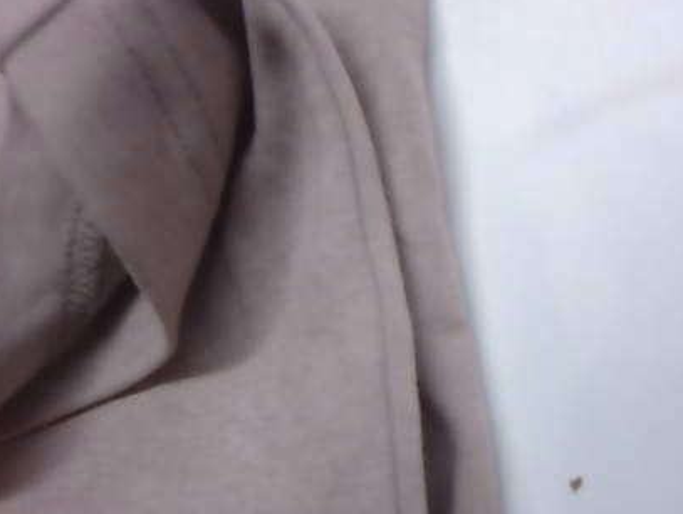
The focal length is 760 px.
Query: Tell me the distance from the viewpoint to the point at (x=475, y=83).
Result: The depth is 12.4 cm.
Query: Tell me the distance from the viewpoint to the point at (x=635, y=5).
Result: The depth is 11.0 cm.
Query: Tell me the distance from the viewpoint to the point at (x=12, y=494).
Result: The depth is 18.3 cm.
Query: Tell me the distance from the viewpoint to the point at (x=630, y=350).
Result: The depth is 10.7 cm.
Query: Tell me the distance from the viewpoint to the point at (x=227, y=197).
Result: The depth is 14.4 cm.
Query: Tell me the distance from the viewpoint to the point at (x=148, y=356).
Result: The depth is 15.9 cm.
